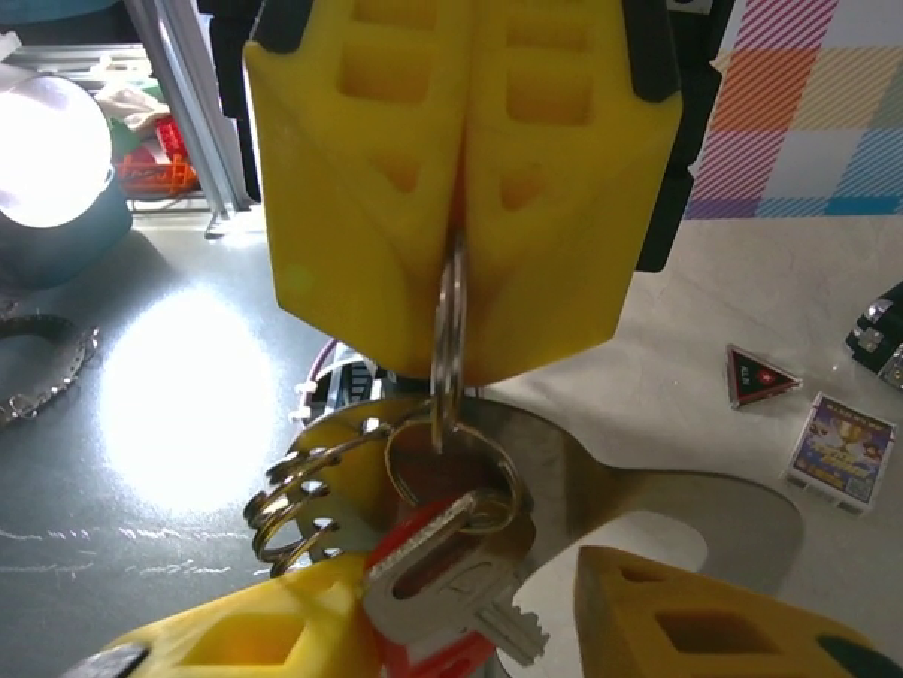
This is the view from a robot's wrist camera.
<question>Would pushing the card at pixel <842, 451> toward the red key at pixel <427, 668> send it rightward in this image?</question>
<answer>no</answer>
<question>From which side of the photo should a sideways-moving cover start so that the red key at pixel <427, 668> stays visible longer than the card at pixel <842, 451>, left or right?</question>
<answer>right</answer>
